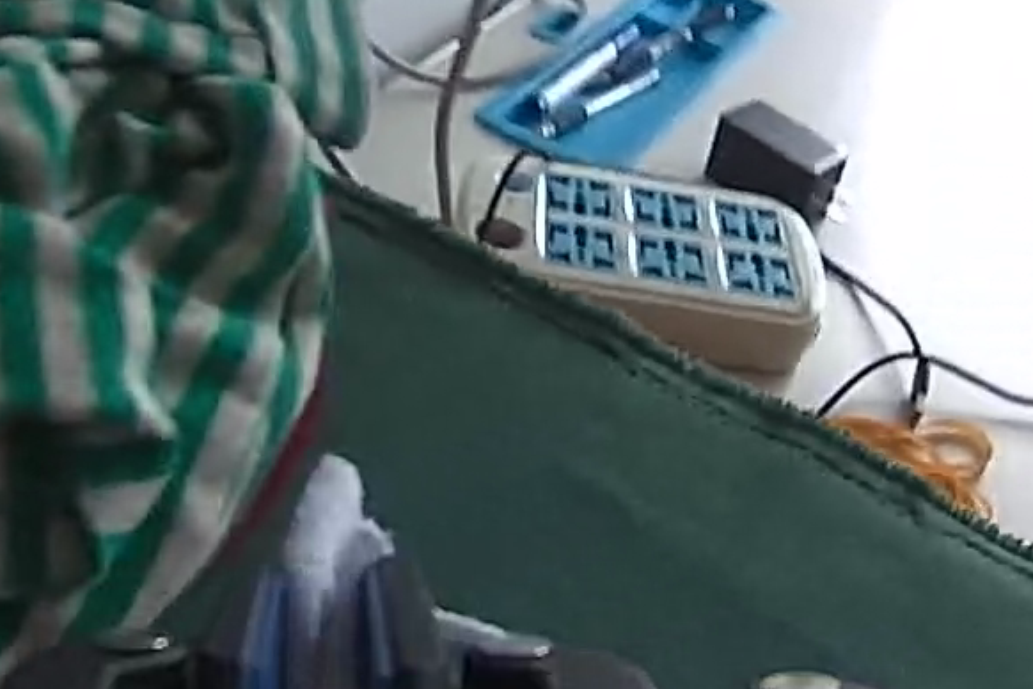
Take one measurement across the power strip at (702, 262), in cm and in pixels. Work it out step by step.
Actual span ≈ 15.6 cm
Endpoints: (518, 170), (818, 320)
Apparent span = √((818 - 518)² + (320 - 170)²) = 335 px
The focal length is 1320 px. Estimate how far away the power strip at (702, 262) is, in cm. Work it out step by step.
Depth = focal length · actual span / apparent span = 1320 · 15.6 / 335 = 61.5 cm
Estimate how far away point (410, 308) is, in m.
0.382
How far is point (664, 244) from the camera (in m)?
0.581
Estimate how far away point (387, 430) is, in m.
0.342
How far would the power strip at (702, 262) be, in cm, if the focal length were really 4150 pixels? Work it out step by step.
Depth = focal length · actual span / apparent span = 4150 · 15.6 / 335 = 193.3 cm
